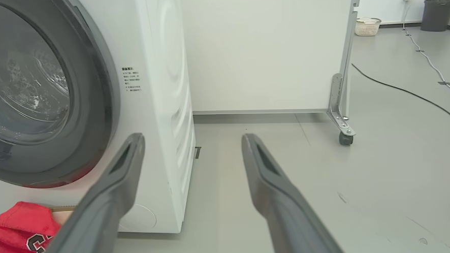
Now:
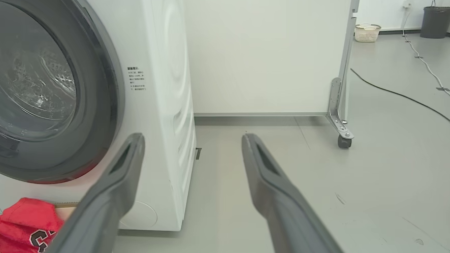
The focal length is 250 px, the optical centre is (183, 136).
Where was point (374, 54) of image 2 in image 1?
[375, 48]
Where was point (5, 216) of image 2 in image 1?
[1, 221]
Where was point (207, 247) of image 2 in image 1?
[207, 249]
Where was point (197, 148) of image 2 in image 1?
[197, 147]
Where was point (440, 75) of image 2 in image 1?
[442, 69]
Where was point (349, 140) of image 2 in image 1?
[350, 137]
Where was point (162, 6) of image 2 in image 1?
[157, 3]
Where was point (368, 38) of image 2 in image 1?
[368, 32]
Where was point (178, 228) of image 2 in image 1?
[178, 230]
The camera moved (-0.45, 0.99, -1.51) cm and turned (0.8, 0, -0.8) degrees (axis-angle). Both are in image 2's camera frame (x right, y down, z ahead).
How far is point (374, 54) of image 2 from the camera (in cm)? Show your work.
Same point in image 1: (375, 48)
Lens distortion: small
With the camera's turn undone = (375, 48) rotated by (-0.8, 0, 0.8) degrees = (375, 55)
Disparity in x = 375 − 374 = 1 px, too small to triangulate
Depth ≈ 214.8 cm
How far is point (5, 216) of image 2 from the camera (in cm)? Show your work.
Same point in image 1: (1, 221)
Lens distortion: small
With the camera's turn undone = (1, 221) rotated by (-0.8, 0, 0.8) degrees = (-1, 222)
Disparity in x = -1 − 5 = -6 px, too small to triangulate
Depth ≈ 59.1 cm
